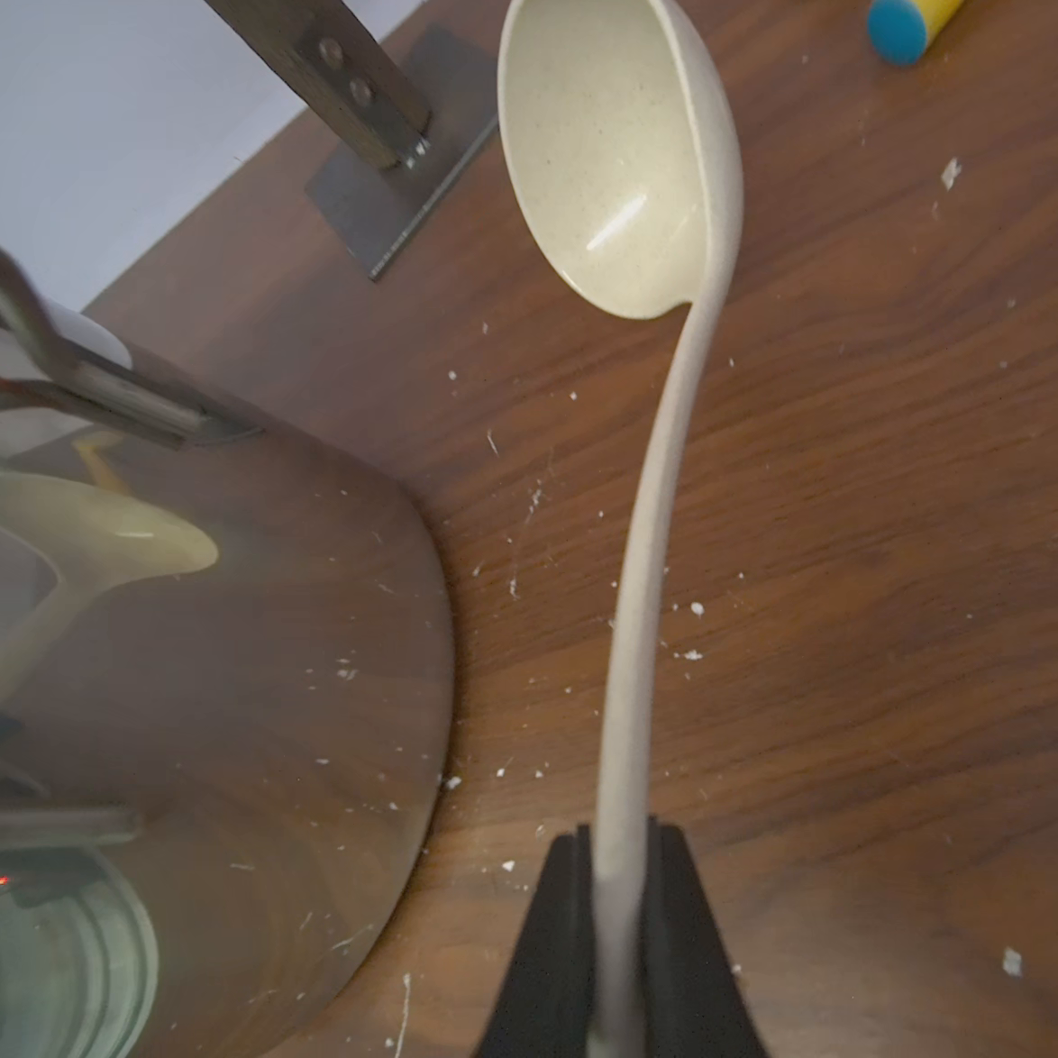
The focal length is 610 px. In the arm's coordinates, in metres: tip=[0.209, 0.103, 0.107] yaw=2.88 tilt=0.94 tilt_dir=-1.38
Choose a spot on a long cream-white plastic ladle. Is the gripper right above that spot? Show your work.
Long cream-white plastic ladle: pixel (620, 136)
Going straight down, the gripper lands at: (779, 821)
Offset right in the picture ≈ -0.004 m
Offset up in the picture ≈ 0.162 m
Picture right, in the arm's axes = (cos(yaw), sin(yaw)) = (cos(2.88), sin(2.88)) = (-0.966, 0.259)
Picture up, in the arm's axes = (-sin(yaw), cos(yaw)) = (-0.259, -0.966)
Move = offset right × picture right + offset up × picture up = -0.004 × (-0.966, 0.259) + 0.162 × (-0.259, -0.966) = (-0.038, -0.158) m
Goal = tip + move = (0.209, 0.103) + (-0.038, -0.158) = (0.171, -0.055) m
Distance to move = √((-0.038)² + (-0.158)²) = 0.163 m
Lined up (within 0.02 m)? 0.163 ≥ 0.02, so no
